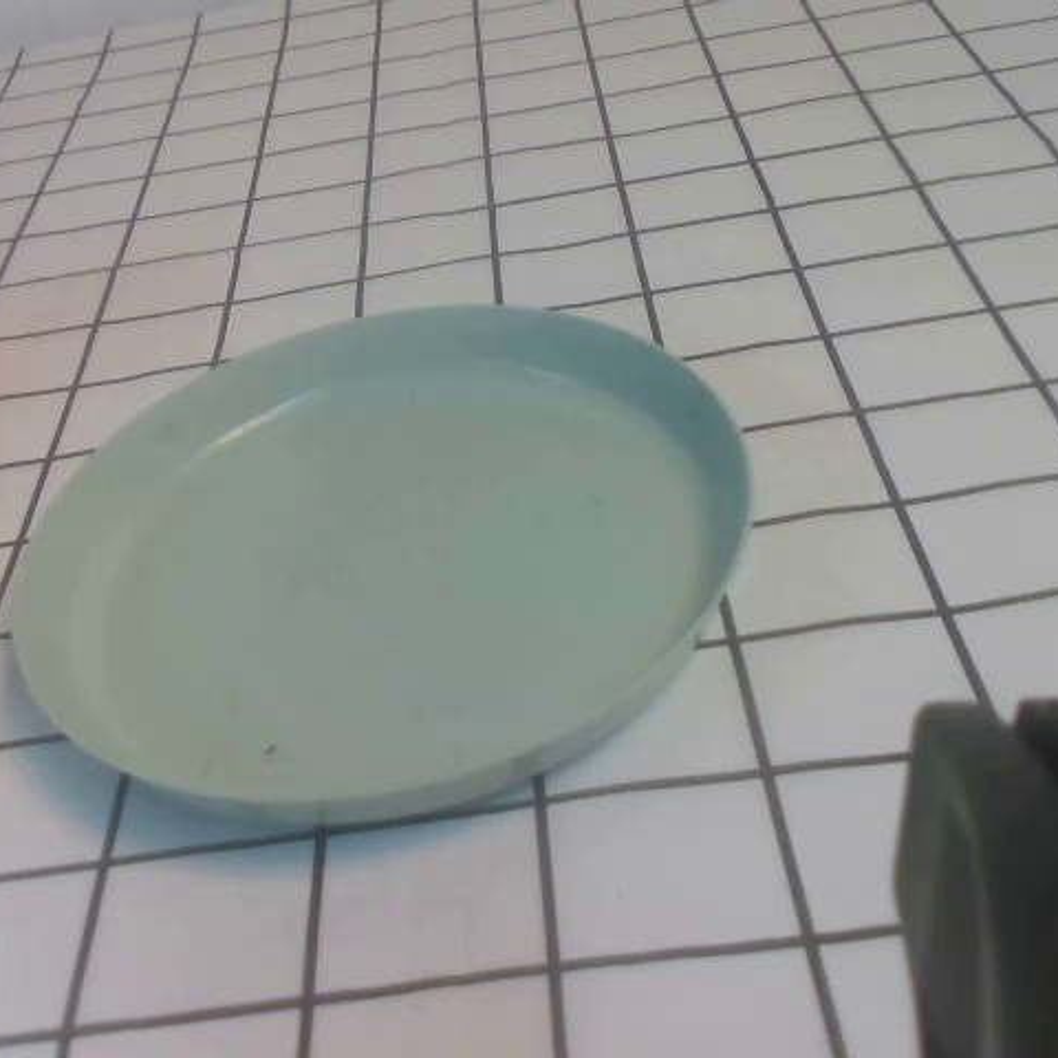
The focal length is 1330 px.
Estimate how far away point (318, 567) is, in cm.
37.5
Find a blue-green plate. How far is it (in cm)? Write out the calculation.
Pixel: (386, 549)
Edges: (15, 651), (750, 484)
Size in the image = sqrt((750 - 15)^2 + (651 - 484)^2) = 754 px
Actual size: about 19.6 cm
Distance from the camera = focal length * actual size / size in the image = 1330 * 19.6 / 754 = 34.6 cm
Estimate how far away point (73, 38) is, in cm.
76.2
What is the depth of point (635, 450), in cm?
39.0
